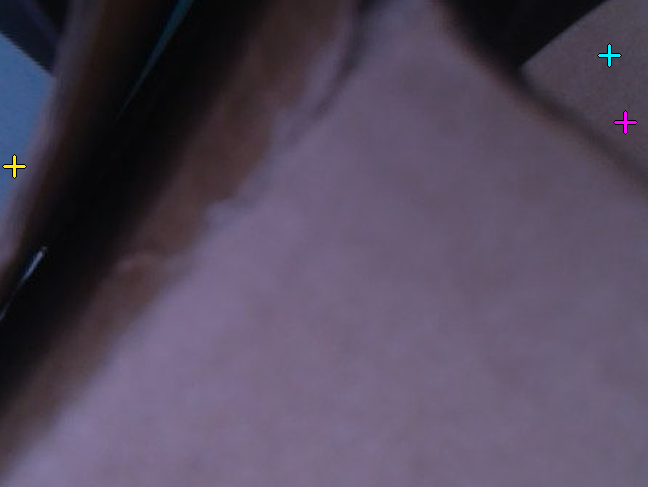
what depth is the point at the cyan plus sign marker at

25.6 centimeters.

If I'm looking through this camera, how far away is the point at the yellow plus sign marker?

22.7 centimeters.

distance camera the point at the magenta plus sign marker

26.4 centimeters.

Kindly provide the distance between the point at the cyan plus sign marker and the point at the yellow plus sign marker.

20.4 centimeters.

